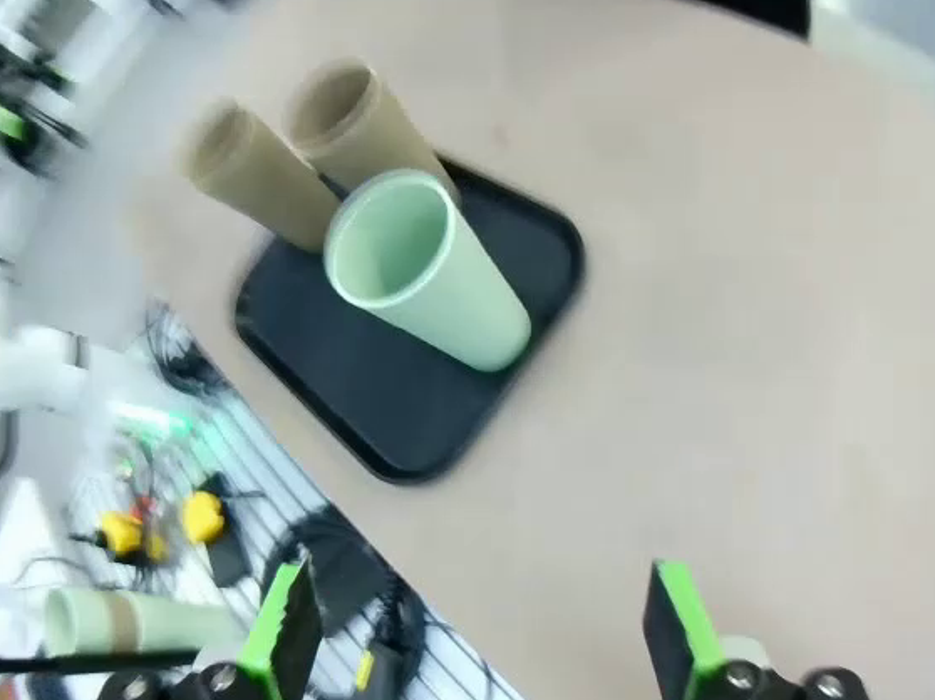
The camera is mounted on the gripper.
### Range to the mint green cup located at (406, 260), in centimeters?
41.9 cm

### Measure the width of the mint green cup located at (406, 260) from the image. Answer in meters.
0.076 m

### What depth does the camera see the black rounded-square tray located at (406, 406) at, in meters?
0.508 m

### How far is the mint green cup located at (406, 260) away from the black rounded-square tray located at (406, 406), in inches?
5.4 in

